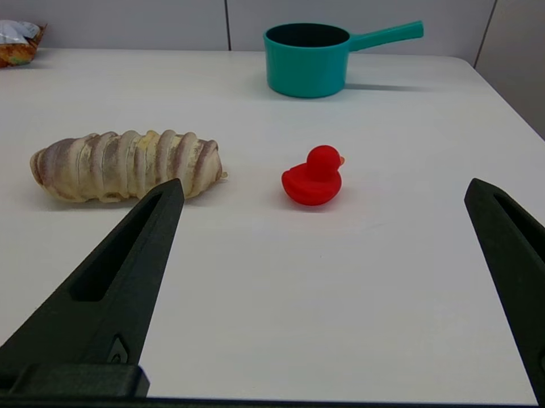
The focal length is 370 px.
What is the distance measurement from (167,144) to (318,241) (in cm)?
15.5

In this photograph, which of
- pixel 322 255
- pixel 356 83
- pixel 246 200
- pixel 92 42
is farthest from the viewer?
pixel 92 42

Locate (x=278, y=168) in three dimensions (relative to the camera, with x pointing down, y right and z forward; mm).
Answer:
(-36, 7, 374)

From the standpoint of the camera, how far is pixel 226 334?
0.798 feet

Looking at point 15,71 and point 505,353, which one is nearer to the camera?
point 505,353

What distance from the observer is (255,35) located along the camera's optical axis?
62.8 centimetres

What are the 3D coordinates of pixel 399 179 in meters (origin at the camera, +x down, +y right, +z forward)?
(-0.024, 0.125, 0.355)

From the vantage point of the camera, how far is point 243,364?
22.8 centimetres

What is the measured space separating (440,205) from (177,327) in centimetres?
24.4

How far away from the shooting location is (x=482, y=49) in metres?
0.580

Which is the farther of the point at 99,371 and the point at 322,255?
the point at 322,255

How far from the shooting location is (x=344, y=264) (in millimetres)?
282

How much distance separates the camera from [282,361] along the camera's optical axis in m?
0.228

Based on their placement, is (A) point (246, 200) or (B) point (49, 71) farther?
(B) point (49, 71)

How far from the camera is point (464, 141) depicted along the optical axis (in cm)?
40.3

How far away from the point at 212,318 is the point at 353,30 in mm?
527

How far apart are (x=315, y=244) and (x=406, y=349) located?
0.342 feet

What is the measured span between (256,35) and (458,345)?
571 mm

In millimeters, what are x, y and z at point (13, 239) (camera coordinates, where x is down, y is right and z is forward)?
(30, -216, 314)

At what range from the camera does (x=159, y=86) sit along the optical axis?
1.753 ft

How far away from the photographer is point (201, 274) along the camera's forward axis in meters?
0.280

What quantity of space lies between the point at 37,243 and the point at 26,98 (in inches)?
12.03

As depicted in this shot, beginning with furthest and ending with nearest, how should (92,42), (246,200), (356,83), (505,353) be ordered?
(92,42), (356,83), (246,200), (505,353)
